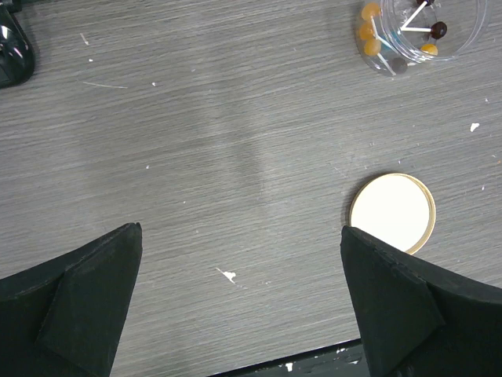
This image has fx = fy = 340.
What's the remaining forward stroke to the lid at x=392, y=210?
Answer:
11.5 cm
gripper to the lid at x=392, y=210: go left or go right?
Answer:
right
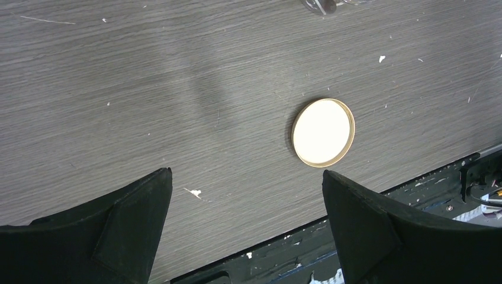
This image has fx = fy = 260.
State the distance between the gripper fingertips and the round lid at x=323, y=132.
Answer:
19.4 cm
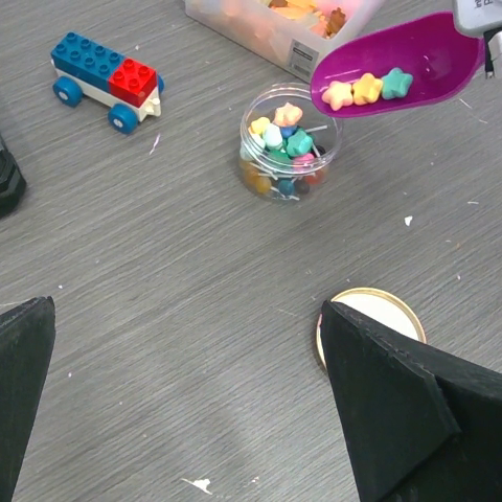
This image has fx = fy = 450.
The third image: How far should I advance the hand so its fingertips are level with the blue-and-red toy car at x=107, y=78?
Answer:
29.3 cm
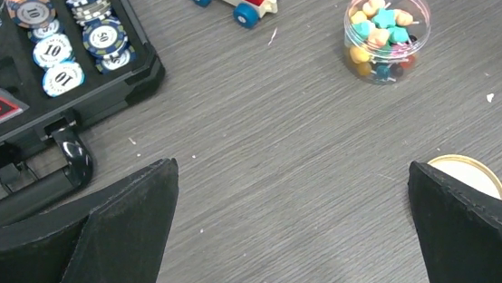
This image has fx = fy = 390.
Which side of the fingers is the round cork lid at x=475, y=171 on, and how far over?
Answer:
right: 17.0 cm
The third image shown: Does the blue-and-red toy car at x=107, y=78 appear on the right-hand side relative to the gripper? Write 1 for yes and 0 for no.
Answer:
0
